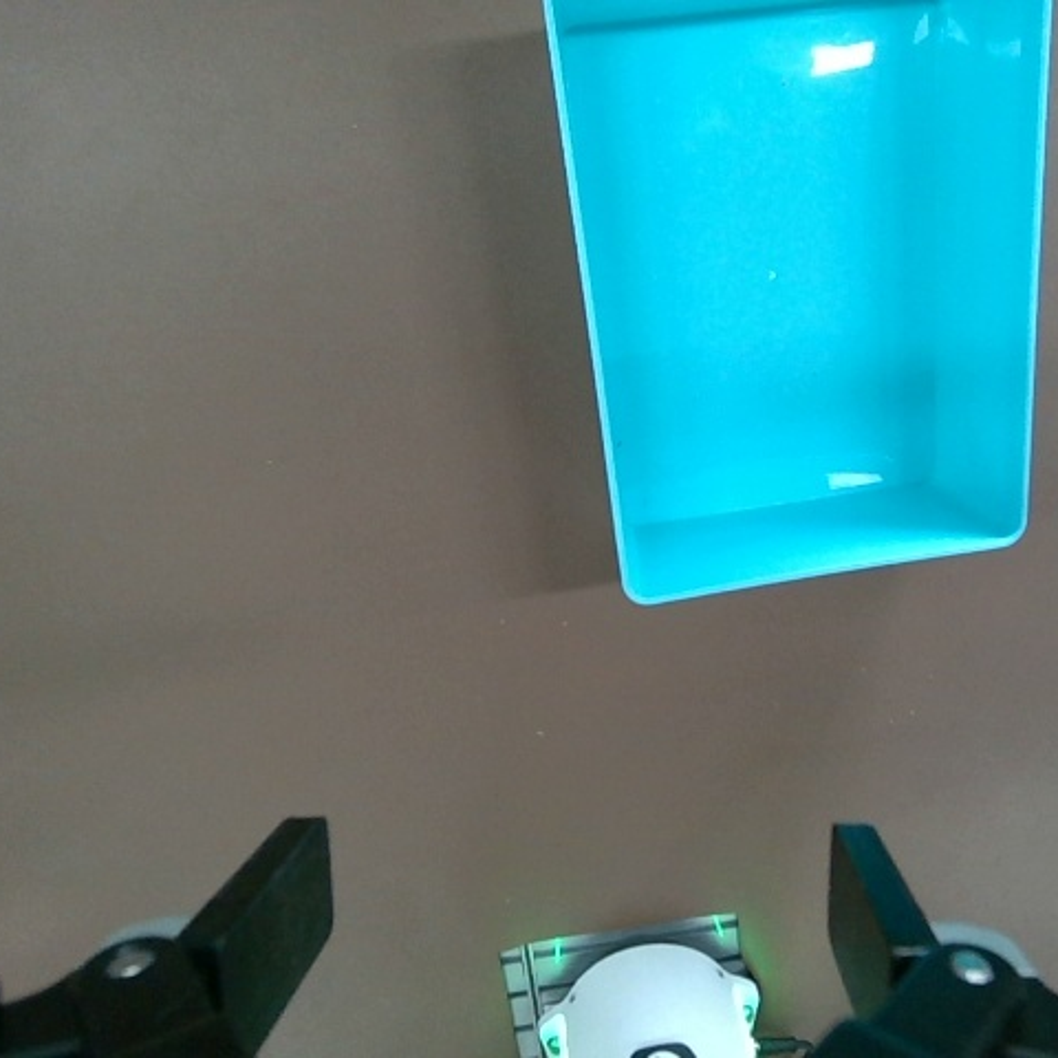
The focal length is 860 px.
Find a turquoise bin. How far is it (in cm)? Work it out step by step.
Pixel: (807, 177)
Endpoints: (587, 301), (1034, 301)
Apparent size = 1034 - 587 = 447 px
True size ≈ 25.5 cm
Distance from the camera = focal length × true size / apparent size = 860 × 25.5 / 447 = 49.1 cm
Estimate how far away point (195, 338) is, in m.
0.500
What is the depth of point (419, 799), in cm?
62.7
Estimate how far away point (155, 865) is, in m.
0.619
